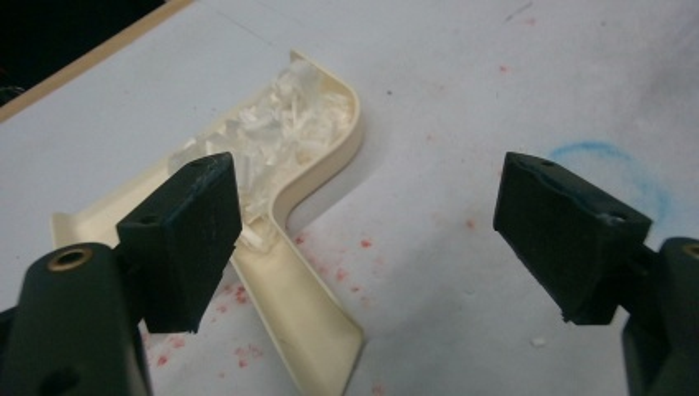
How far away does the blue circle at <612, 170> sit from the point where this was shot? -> Approximately 0.149 meters
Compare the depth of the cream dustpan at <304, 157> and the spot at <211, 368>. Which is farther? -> The cream dustpan at <304, 157>
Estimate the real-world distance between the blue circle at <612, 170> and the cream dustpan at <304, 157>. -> Approximately 0.135 meters
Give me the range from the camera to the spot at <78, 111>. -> Approximately 0.302 meters
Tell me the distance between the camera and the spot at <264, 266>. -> Approximately 0.167 meters
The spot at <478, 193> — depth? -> Approximately 0.160 meters
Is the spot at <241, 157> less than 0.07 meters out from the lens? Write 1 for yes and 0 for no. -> 0
